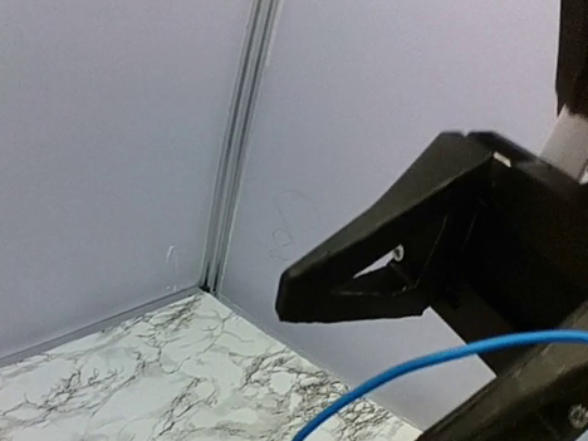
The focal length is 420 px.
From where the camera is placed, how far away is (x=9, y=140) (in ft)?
1.43

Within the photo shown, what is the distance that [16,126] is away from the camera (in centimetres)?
43.7

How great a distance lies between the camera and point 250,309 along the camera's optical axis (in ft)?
2.71

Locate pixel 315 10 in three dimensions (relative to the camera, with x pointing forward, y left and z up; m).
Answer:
(0.638, -0.038, 0.343)

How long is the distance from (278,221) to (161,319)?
0.881 feet

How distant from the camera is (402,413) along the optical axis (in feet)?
2.00

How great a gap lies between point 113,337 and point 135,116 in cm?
34.7

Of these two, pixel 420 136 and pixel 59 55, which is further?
pixel 420 136

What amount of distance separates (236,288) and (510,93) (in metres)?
0.61

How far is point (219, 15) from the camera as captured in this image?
2.048 ft

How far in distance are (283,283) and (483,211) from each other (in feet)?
0.25

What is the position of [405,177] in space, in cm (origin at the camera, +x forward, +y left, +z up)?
(11.9, -3.2, 1.2)

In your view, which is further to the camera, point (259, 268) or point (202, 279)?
point (202, 279)

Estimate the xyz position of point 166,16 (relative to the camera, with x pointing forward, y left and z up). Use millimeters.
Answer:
(550, 181, 297)

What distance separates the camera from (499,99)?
0.50 m

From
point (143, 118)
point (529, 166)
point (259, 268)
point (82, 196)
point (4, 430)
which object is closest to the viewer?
point (529, 166)

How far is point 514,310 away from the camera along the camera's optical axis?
0.13 m

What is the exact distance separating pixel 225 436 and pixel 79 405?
0.20m

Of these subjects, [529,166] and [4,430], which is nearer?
[529,166]

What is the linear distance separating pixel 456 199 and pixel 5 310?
2.012ft

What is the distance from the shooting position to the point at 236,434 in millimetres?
506

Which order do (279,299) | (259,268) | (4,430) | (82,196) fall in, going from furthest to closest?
(259,268) → (82,196) → (4,430) → (279,299)

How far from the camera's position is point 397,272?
0.14 m
